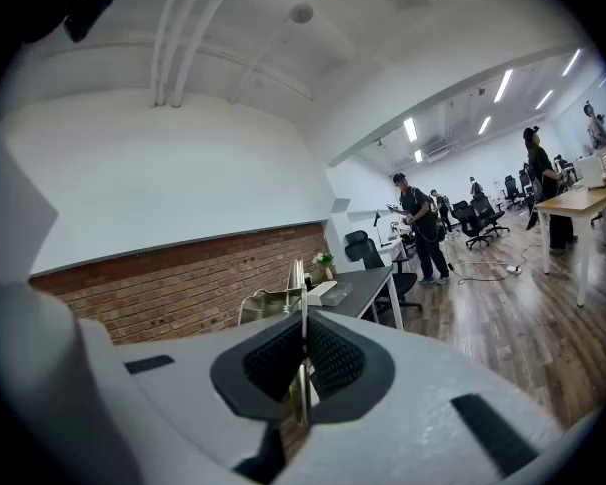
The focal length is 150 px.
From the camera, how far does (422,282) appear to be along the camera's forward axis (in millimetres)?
2008

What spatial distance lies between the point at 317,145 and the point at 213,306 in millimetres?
2221

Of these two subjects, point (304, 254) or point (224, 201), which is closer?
point (224, 201)

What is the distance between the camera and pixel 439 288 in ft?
5.406

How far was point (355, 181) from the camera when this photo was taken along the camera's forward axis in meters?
2.857

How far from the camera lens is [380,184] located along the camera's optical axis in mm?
4050

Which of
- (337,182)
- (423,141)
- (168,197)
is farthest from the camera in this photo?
(423,141)

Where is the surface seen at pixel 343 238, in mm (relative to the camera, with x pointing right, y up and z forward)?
(525, 51, 1910)

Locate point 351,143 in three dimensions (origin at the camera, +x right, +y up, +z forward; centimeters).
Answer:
(57.8, 118.6, 155.3)

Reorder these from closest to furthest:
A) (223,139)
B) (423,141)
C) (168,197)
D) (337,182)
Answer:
1. (168,197)
2. (223,139)
3. (337,182)
4. (423,141)

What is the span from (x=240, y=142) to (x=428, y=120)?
4368 millimetres

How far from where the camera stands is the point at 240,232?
3.733ft

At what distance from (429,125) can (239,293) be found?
5.360 metres

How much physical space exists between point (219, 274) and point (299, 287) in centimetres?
114.8

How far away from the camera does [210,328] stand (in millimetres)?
908

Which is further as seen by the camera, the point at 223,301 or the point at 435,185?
the point at 435,185

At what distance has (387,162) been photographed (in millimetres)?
4276

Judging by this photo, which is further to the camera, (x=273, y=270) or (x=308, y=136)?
(x=308, y=136)

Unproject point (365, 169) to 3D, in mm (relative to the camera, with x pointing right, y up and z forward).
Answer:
(1660, 1941, 3580)

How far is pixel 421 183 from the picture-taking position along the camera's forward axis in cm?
419.1

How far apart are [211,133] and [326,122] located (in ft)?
4.736

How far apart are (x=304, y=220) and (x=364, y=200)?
1878 mm

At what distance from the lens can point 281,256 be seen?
147.5 centimetres
